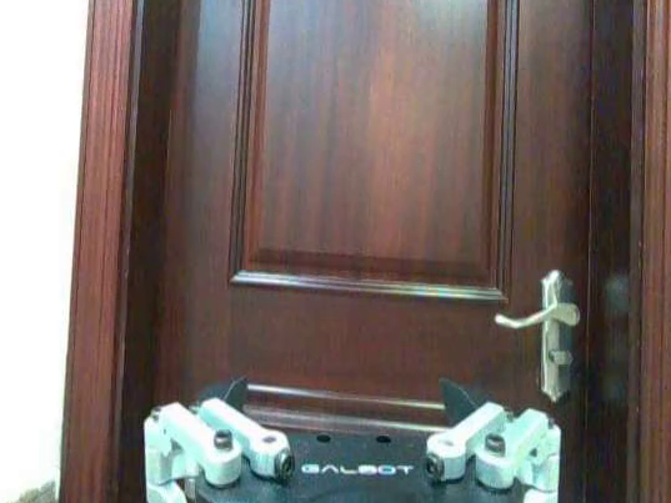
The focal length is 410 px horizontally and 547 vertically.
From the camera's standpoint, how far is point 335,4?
0.688 metres

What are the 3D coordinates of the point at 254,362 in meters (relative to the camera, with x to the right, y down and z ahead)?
(-0.134, 0.137, 0.664)

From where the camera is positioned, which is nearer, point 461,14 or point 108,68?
point 108,68

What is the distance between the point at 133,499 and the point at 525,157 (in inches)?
28.73

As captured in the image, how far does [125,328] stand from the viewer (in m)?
0.578

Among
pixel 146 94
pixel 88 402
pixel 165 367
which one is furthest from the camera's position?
pixel 165 367

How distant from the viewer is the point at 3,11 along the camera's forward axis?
1.943ft

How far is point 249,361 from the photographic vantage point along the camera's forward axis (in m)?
0.664

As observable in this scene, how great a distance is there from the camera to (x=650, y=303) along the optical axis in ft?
1.720

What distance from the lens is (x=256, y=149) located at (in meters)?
0.682

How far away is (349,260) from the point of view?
664mm

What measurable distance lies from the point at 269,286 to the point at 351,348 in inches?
6.10

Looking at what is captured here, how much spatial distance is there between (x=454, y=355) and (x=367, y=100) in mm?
339

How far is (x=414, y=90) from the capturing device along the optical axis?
0.672 meters

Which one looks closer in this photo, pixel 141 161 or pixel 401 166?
pixel 141 161

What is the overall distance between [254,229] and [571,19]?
0.570 m

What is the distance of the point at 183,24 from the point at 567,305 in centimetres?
70.1

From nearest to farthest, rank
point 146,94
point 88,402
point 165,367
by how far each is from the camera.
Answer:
1. point 88,402
2. point 146,94
3. point 165,367

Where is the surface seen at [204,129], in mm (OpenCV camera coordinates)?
(-224, -156, 686)

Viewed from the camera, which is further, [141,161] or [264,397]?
[264,397]

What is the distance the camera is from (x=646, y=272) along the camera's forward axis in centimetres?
52.9

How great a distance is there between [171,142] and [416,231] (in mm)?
423

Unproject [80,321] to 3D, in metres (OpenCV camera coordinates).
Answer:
(-0.366, 0.075, 0.570)
